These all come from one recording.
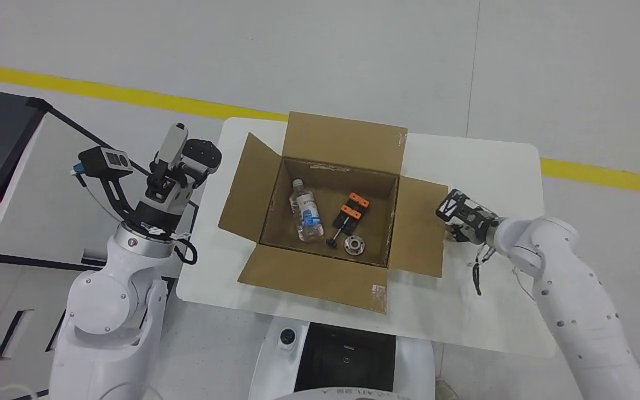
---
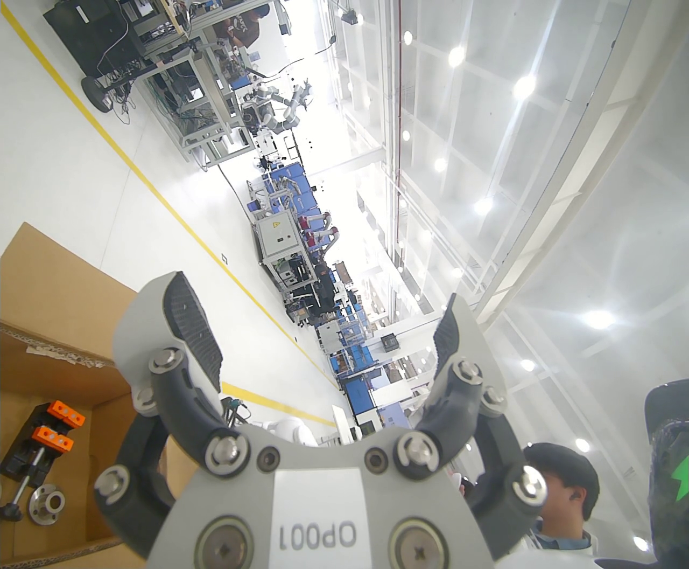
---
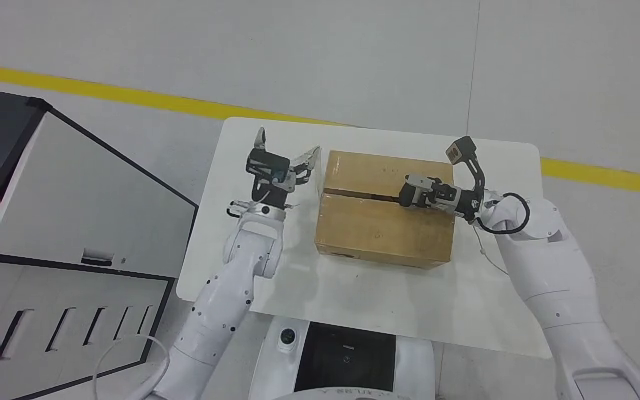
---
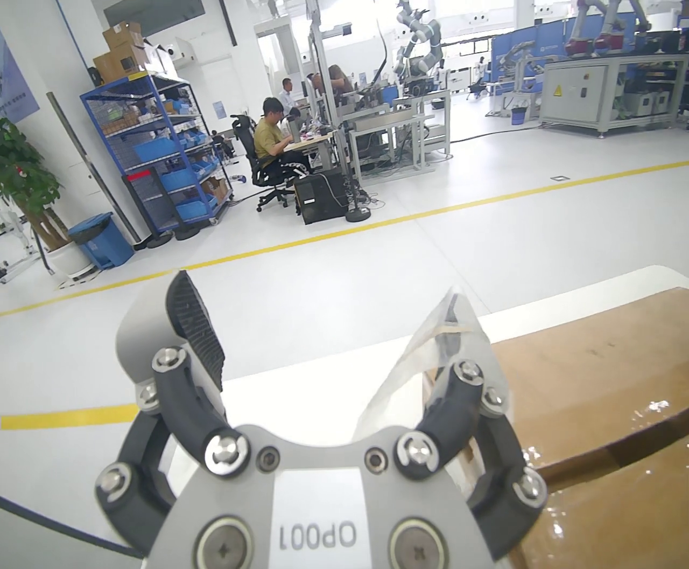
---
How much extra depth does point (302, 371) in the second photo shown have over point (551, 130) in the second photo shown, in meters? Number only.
1.64

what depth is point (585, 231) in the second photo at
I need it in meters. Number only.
3.32

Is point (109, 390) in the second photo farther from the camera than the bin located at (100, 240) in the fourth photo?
No

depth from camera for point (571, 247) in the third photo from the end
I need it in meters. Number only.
3.57

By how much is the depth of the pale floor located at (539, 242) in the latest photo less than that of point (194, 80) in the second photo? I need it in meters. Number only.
1.62

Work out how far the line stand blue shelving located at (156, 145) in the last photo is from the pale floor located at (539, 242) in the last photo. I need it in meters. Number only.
3.65

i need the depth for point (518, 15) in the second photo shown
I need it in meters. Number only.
2.86

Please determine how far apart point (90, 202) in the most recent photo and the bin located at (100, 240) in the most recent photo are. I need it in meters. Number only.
0.44

